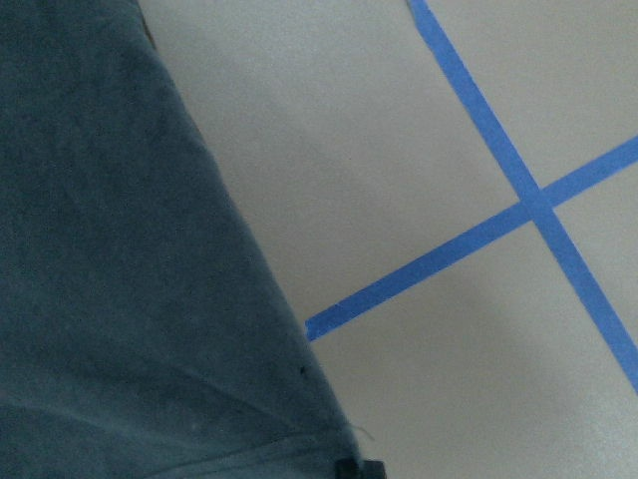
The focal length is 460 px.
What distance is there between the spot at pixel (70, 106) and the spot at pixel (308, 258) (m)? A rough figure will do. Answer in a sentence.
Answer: A string stretched from the spot at pixel (70, 106) to the spot at pixel (308, 258) would measure 0.13 m.
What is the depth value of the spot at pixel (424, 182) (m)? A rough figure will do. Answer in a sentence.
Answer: The range from the camera to the spot at pixel (424, 182) is 0.21 m.
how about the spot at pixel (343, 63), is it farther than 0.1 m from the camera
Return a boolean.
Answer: true
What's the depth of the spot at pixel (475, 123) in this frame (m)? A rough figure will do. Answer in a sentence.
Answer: Looking through the camera, the spot at pixel (475, 123) is about 0.21 m away.
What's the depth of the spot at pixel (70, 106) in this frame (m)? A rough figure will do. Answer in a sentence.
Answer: The spot at pixel (70, 106) is at a depth of 0.22 m.
